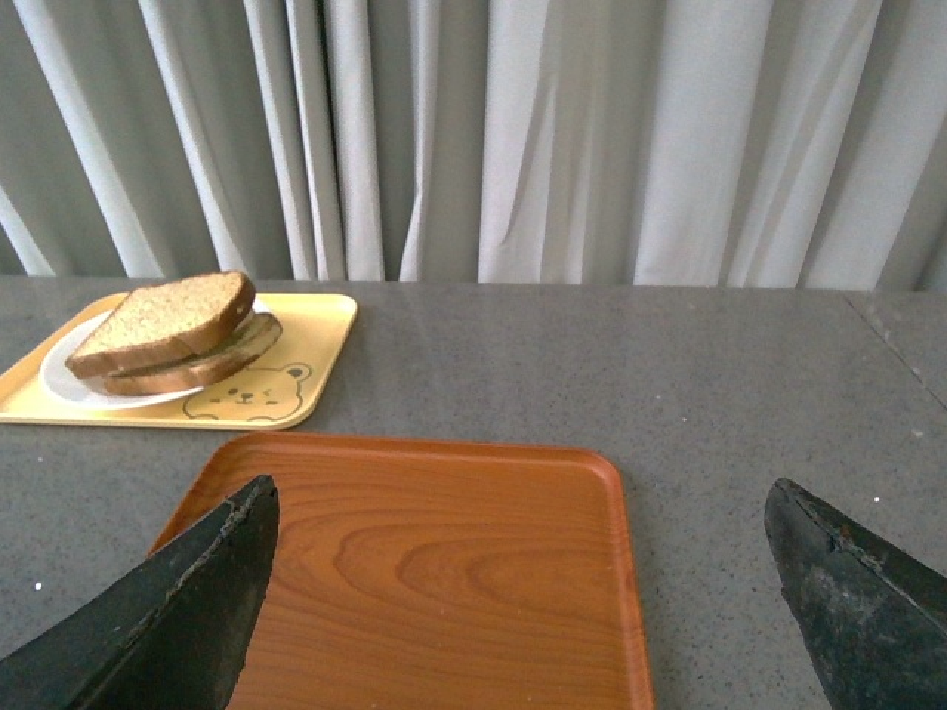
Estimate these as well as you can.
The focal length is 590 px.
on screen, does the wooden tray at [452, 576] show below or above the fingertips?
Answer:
below
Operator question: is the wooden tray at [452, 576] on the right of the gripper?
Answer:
no
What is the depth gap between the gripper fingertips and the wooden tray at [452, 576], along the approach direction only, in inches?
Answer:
6.9in
